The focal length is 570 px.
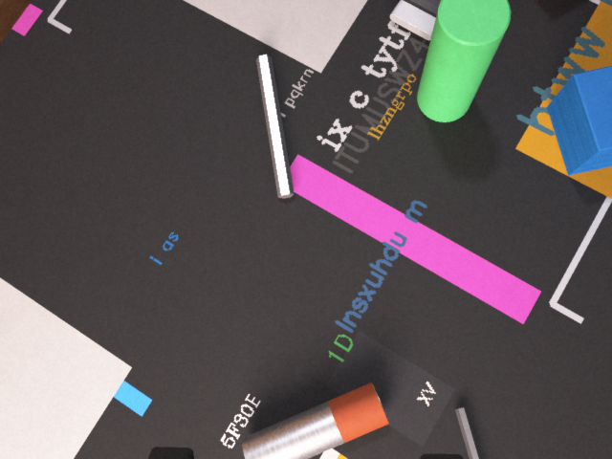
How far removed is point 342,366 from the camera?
0.296m

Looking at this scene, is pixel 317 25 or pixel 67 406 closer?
pixel 67 406

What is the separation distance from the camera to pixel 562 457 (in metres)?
0.278

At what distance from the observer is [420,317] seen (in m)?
0.297

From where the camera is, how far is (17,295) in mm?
318

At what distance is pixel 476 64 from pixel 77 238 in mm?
229

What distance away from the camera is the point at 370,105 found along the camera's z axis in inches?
12.70

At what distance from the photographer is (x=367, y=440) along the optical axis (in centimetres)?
28.7

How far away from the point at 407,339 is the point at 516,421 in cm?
6.6

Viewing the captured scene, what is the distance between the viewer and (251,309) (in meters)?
0.305

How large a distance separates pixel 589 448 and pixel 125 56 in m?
0.330

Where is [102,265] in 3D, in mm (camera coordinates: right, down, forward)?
(-113, 20, 317)

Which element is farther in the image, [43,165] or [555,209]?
[43,165]

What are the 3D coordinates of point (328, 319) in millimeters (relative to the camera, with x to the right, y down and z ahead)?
(12, 48, 301)

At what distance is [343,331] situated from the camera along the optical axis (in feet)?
0.981

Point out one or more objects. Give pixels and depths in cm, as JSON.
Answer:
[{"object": "cube", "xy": [584, 120], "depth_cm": 27.4}, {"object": "battery", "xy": [318, 427], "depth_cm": 27.1}, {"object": "cylinder", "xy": [460, 54], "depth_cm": 24.4}]

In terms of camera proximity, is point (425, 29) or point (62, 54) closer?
point (425, 29)

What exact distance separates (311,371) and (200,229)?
98 mm
